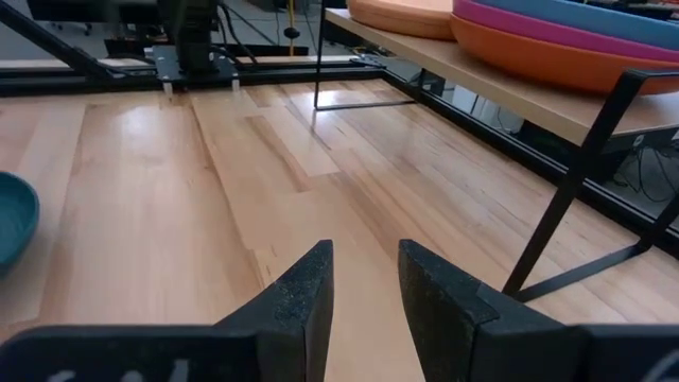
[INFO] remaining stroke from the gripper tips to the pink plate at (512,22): 15.8 cm
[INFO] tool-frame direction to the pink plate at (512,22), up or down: up
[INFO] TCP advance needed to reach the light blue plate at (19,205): 16.4 cm
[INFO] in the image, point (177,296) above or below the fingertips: below
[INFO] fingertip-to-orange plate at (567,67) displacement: right 14.6 cm, up 5.4 cm, forward 15.3 cm
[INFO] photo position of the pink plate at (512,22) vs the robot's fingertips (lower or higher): higher
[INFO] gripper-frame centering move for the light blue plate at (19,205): left 27.3 cm, down 5.3 cm
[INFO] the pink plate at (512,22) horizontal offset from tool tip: right 10.6 cm
